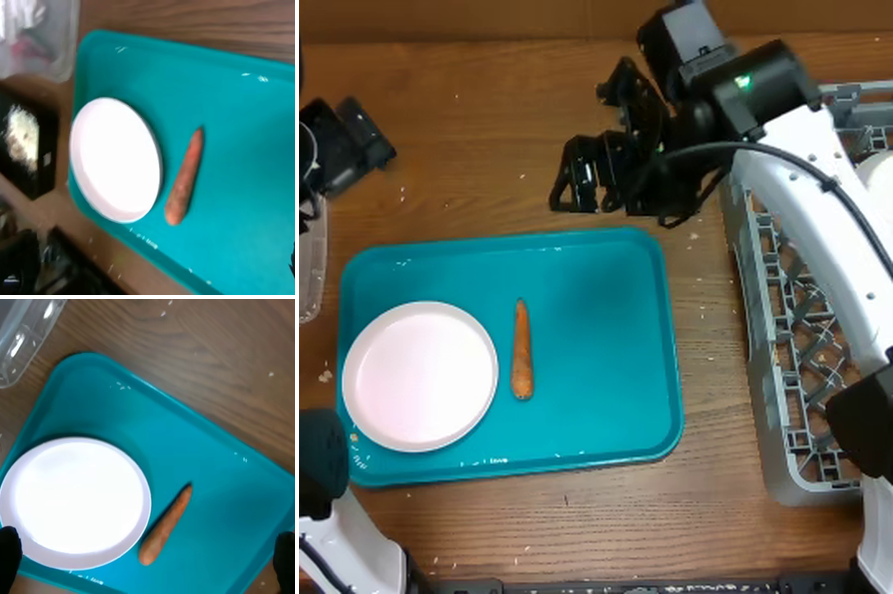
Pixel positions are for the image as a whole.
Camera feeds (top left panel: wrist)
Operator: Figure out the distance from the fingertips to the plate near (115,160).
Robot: 12.7 inches.
